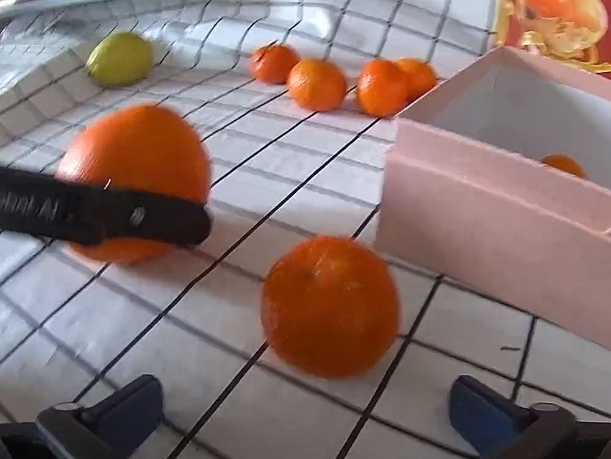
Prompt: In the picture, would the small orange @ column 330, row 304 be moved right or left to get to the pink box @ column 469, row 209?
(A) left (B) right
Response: B

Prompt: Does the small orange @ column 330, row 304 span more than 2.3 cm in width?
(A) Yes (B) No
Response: A

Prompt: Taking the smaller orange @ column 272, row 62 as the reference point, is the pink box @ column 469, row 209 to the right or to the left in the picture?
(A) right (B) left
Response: A

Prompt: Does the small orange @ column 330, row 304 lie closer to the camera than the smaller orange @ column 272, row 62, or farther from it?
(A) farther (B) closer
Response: B

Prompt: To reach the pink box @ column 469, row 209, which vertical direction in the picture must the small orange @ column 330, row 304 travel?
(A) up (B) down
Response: A

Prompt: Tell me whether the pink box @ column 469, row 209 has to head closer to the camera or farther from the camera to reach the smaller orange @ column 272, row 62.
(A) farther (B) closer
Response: A

